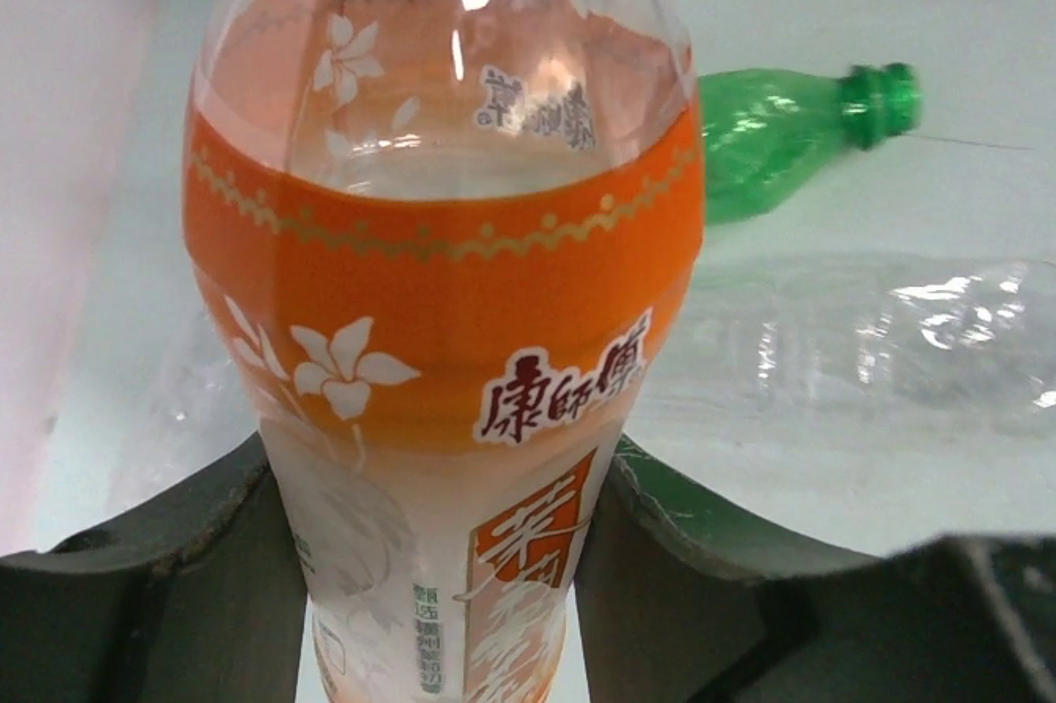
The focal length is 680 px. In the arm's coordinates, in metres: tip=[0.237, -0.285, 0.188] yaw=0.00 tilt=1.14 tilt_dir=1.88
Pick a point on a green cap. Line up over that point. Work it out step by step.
Green cap: at (878, 90)
Going straight down, the gripper lands at: (678, 425)
Gap right in the image ≈ 0.086 m
Gap up in the image ≈ 0.120 m
Image right, in the arm's axes = (cos(yaw), sin(yaw)) = (cos(0.00), sin(0.00)) = (1.000, 0.000)
Image up, in the arm's axes = (-sin(yaw), cos(yaw)) = (0.000, 1.000)
Move = gap right · image right + gap up · image up = 0.086 · (1.000, 0.000) + 0.120 · (0.000, 1.000) = (0.086, 0.120) m
Goal = tip + move = (0.237, -0.285) + (0.086, 0.120) = (0.323, -0.165) m
Distance to move = √(0.086² + 0.120²) = 0.148 m
Lined up to begin with (within 0.02 m)? 0.148 ≥ 0.02, so no
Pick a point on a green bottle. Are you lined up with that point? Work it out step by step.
Green bottle: at (785, 119)
Going straight down, the gripper lands at: (678, 425)
Gap right in the image ≈ 0.056 m
Gap up in the image ≈ 0.112 m
Image right, in the arm's axes = (cos(yaw), sin(yaw)) = (cos(0.00), sin(0.00)) = (1.000, 0.000)
Image up, in the arm's axes = (-sin(yaw), cos(yaw)) = (0.000, 1.000)
Move = gap right · image right + gap up · image up = 0.056 · (1.000, 0.000) + 0.112 · (0.000, 1.000) = (0.056, 0.112) m
Goal = tip + move = (0.237, -0.285) + (0.056, 0.112) = (0.293, -0.173) m
Distance to move = √(0.056² + 0.112²) = 0.125 m
Lined up (within 0.02 m)? 0.125 ≥ 0.02, so no
